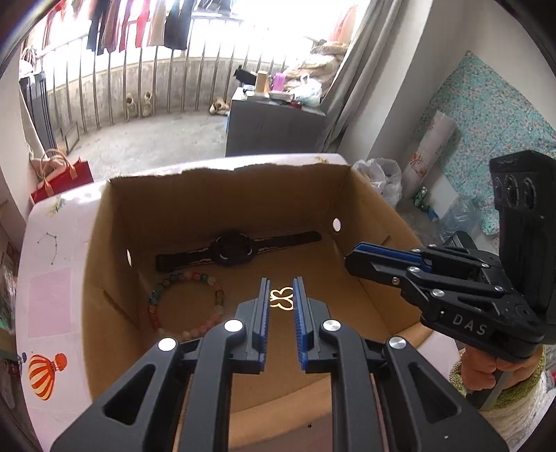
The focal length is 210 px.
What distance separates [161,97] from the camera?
149.8cm

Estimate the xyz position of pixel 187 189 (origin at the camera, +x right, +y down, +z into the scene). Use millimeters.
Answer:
(-96, -48, 210)

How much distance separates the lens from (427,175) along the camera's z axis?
1.446 meters

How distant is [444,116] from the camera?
101.4 cm

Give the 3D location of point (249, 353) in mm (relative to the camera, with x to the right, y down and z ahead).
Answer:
(-10, 43, 69)

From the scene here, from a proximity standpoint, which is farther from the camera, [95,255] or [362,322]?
[362,322]

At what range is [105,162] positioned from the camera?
1043 millimetres

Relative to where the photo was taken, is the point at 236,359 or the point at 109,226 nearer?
the point at 236,359

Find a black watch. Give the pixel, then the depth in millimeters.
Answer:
(234, 249), 266 millimeters

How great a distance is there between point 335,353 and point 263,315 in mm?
36

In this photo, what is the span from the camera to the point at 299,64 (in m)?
1.338

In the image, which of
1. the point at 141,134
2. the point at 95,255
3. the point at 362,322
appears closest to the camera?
the point at 95,255

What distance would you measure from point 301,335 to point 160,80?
7.320 feet

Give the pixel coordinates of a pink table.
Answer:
(49, 299)

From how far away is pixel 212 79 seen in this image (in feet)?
5.344

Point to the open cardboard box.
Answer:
[222, 174]

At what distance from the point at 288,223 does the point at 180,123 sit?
177.4 cm

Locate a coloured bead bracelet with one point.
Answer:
(181, 306)

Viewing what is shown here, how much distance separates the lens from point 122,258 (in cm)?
18.1

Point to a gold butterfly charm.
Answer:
(282,299)

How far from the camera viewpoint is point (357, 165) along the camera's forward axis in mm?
1349

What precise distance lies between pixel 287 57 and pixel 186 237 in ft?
8.038
